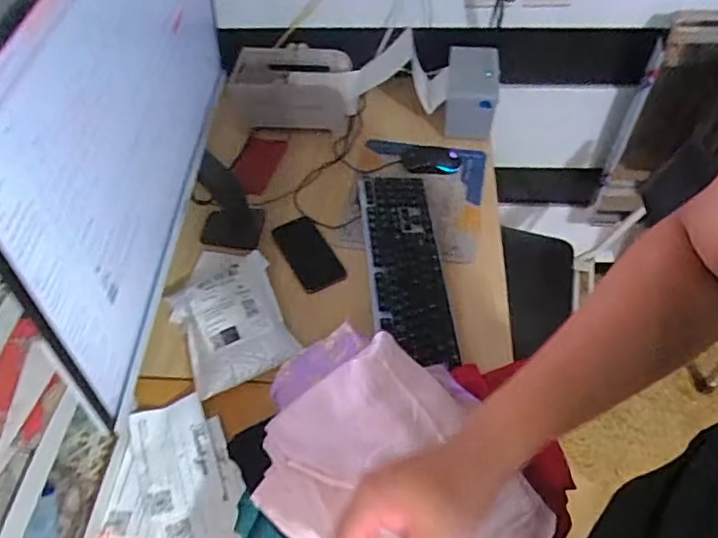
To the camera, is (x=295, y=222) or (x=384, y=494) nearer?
(x=384, y=494)

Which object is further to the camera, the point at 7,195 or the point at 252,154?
the point at 252,154

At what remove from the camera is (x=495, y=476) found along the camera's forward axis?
16.65 inches

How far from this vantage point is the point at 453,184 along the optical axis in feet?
3.622

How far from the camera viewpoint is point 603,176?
61.18 inches

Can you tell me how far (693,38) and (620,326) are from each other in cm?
92.8

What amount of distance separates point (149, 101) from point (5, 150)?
0.761 m

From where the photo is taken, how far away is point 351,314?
3.105 ft

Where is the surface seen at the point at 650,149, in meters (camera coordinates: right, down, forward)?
(0.707, -0.291, 1.398)

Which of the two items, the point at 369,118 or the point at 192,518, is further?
the point at 369,118

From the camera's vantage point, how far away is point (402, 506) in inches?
16.13

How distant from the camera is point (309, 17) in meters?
1.177

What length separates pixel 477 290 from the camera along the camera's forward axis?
939 millimetres

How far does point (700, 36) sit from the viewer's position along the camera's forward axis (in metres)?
1.127

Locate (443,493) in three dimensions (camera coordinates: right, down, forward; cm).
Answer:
(6.0, 16.1, 41.3)

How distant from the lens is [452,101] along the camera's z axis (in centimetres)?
118.2

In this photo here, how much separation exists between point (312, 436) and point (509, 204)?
1159mm

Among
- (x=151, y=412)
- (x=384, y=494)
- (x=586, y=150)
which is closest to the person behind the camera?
(x=384, y=494)

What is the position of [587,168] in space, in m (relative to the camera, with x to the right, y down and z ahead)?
(0.611, -0.269, 1.543)

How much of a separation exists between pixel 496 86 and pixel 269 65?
0.476 m

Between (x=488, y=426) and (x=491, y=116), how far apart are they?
97.7cm

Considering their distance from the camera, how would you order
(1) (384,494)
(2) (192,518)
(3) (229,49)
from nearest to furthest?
(1) (384,494) < (2) (192,518) < (3) (229,49)

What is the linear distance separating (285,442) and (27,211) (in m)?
0.321
